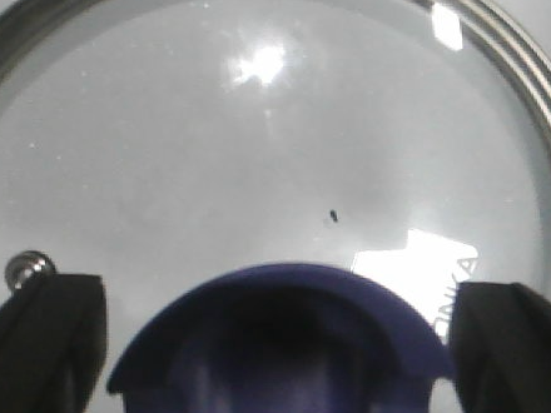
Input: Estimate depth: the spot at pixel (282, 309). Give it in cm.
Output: 10.9 centimetres.
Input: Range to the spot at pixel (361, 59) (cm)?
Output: 14.8 centimetres.
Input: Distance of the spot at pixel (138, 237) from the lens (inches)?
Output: 6.1 inches.
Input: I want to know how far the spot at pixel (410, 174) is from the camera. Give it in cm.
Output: 15.8 centimetres.
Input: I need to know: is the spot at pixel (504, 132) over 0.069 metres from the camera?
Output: Yes.
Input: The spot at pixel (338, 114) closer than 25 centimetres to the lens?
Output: Yes.
